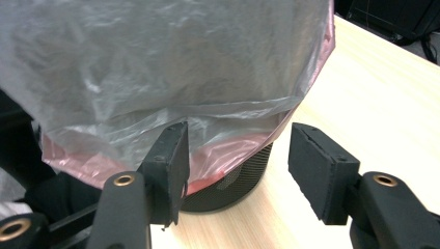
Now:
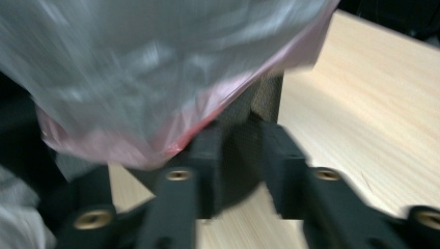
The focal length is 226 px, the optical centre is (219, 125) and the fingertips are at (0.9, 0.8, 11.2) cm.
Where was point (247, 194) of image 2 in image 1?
[244, 194]
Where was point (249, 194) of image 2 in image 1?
[246, 194]
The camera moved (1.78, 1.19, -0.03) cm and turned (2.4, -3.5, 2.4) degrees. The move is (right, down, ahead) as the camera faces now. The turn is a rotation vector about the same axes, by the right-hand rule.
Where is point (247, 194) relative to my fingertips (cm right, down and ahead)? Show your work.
In image 1: (244, 194)
Lens distortion: small
Corrected for the turn = (244, 194) rotated by (-2.4, 3.5, -2.4) degrees = (262, 204)
Shift in x = 262 - 247 = 15 px
Pixels from centre = 262 - 219 = 43 px
Depth = (focal length · move right - pixels from centre · move ahead) / shift = (226 · 1.78 - 43 · (-0.03)) / 15 = (402.28 - (-1.29)) / 15 = 403.57 / 15 = 26.9 cm
Right of the camera = (x - centre x) · depth / focal length = (247 - 219) · 26.9 / 226 = 3.3 cm
Down from the camera = (y - centre y) · depth / focal length = (194 - 125) · 26.9 / 226 = 8.2 cm
From the fingertips = (right, down, depth) - fingertips = (3.3, 8.2, 26.9) - (0.9, 0.8, 11.2) = (2.4, 7.4, 15.7) cm
Between the fingers? no
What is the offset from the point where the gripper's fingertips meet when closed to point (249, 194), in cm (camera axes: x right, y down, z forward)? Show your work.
In image 1: (246, 194)
Lens distortion: small
Corrected for the turn = (246, 194) rotated by (-2.4, 3.5, -2.4) degrees = (264, 204)
Shift in x = 264 - 249 = 15 px
Pixels from centre = 264 - 219 = 45 px
Depth = (focal length · move right - pixels from centre · move ahead) / shift = (226 · 1.78 - 45 · (-0.03)) / 15 = (402.28 - (-1.35)) / 15 = 403.63 / 15 = 26.9 cm
Right of the camera ≈ 3.7 cm
Down from the camera ≈ 8.3 cm
From the fingertips = (right, down, depth) - fingertips = (3.7, 8.3, 26.9) - (0.9, 0.8, 11.2) = (2.8, 7.5, 15.7) cm
Between the fingers? no
